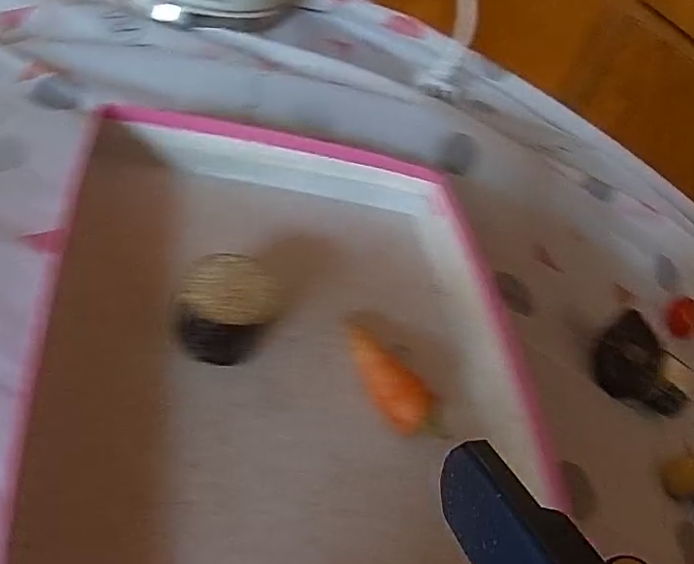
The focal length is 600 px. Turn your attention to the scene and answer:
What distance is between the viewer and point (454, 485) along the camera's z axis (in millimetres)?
116

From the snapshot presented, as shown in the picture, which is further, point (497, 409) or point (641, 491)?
point (641, 491)

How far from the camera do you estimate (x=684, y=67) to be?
1.624 feet

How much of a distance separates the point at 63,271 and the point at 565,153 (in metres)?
0.44

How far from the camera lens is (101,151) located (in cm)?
26.6

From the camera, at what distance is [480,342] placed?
27.1cm

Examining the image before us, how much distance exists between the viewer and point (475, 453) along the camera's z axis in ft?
0.37

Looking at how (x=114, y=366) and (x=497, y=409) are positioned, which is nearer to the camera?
(x=114, y=366)

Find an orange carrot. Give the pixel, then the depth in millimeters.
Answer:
[392, 390], 229 millimeters

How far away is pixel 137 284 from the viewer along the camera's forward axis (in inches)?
9.05

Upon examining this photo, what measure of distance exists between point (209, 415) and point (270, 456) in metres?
0.03

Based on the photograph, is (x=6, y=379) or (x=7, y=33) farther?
(x=7, y=33)

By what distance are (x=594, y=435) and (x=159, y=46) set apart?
358 mm

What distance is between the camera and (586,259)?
0.42 metres

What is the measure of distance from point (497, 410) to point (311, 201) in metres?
0.14

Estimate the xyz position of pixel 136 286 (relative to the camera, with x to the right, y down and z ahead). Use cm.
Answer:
(-8.4, 0.2, 22.9)

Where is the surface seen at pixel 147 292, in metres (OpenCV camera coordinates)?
(-0.080, 0.004, 0.230)

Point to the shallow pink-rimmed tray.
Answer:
(53, 352)

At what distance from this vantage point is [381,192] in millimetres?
326
